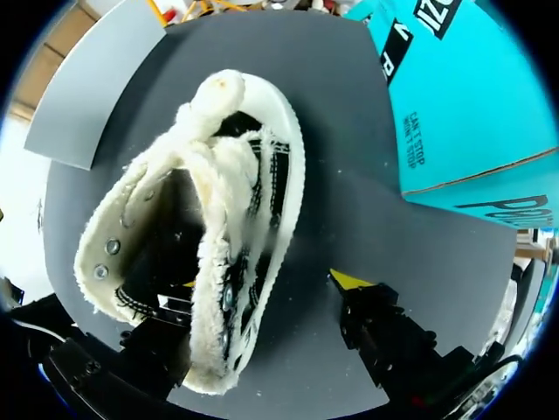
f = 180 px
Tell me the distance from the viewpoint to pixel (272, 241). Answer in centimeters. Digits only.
9.7
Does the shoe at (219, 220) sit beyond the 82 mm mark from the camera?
no
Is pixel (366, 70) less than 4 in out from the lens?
no
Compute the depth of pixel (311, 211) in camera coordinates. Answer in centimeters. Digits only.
14.3
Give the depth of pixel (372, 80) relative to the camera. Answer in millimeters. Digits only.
149
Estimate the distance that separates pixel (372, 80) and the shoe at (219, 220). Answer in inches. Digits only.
8.2
